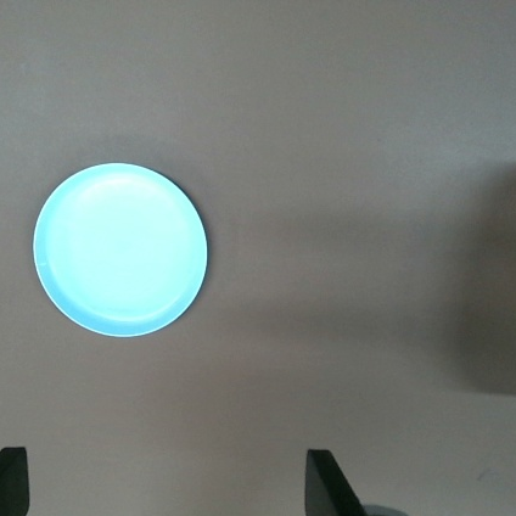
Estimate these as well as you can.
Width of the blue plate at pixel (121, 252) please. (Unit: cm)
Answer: Best guess: 18.3 cm.
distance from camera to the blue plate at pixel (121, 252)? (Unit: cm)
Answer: About 51.0 cm from the camera.
